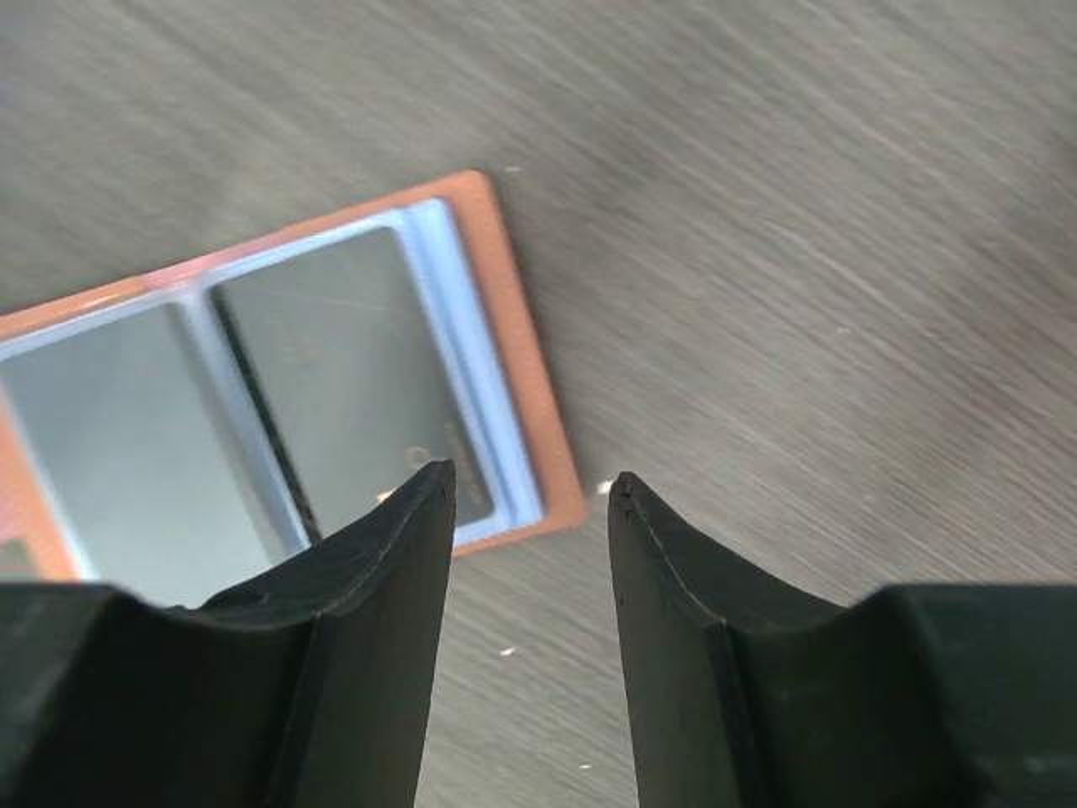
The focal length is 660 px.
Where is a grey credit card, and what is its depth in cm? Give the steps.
Pixel: (327, 329)
Endpoints: (261, 414), (434, 342)
Span in the image = √((434 − 261)² + (414 − 342)²) = 187 px
Real span ≈ 5.3 cm
Distance from the camera = focal length × real span / span in the image = 660 × 5.3 / 187 = 18.7 cm
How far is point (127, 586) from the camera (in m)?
0.196
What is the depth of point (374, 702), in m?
0.078
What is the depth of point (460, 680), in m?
0.210
